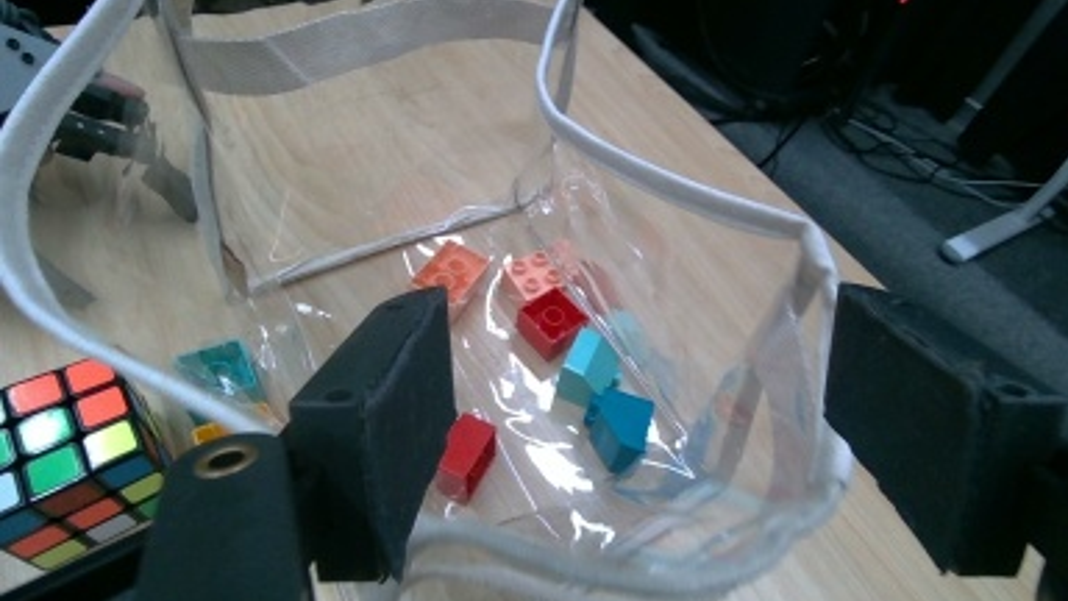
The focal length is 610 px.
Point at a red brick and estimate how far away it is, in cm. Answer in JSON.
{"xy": [552, 321], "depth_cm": 37.5}
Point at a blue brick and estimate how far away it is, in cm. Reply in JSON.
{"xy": [621, 429], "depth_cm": 31.9}
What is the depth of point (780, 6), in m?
1.531
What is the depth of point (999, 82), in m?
1.830
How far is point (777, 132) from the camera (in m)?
1.776
